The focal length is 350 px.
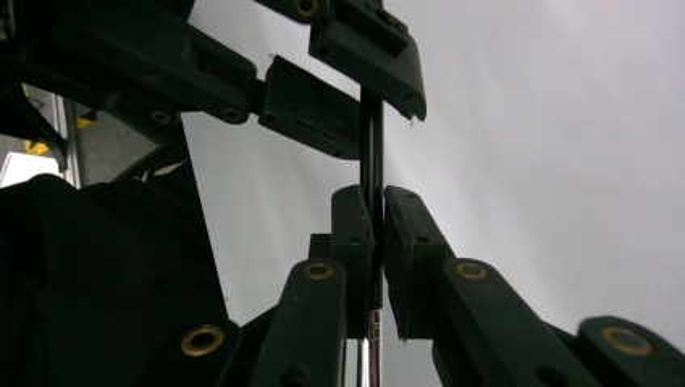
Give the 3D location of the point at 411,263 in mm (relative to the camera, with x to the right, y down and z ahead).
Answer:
(14, 15, 73)

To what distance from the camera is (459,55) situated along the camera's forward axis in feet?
0.625

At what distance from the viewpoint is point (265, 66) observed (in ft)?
0.742

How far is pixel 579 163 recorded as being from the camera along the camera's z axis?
0.534 feet

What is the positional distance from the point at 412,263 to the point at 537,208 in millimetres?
119

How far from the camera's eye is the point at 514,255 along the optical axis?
162 mm

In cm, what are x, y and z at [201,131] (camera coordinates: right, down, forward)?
(-9.1, -4.0, 22.8)

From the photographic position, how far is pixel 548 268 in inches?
6.19

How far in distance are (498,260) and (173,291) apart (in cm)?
20.7

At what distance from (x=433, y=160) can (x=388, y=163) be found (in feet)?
0.078

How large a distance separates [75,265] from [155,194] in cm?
8.4

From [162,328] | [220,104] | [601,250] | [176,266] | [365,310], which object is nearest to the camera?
[365,310]

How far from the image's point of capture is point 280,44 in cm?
22.7

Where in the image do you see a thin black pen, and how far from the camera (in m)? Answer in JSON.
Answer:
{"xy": [372, 152], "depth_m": 0.091}

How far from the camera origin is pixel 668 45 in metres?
0.163

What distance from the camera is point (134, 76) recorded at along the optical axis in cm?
9.4

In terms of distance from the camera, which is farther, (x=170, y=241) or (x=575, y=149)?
(x=170, y=241)

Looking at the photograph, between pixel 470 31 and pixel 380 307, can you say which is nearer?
pixel 380 307
